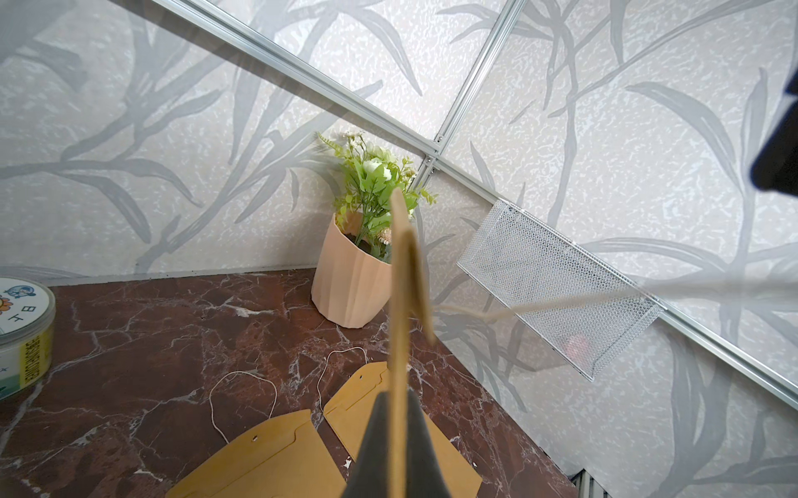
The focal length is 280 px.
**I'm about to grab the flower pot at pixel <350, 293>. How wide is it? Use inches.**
6 in.

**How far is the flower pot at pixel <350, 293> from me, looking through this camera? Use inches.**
22 in.

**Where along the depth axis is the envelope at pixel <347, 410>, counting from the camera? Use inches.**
18 in.

